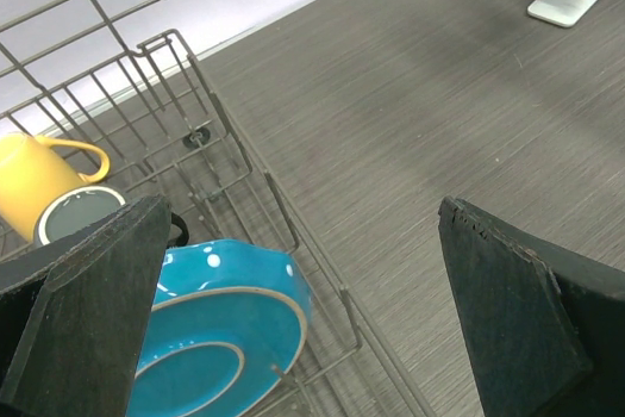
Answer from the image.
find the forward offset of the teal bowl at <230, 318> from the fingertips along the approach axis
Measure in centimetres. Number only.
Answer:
2.0
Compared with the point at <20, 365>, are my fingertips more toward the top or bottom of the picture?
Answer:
Top.
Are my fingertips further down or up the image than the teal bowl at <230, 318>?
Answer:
Up.
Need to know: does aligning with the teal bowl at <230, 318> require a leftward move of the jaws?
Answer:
Yep.
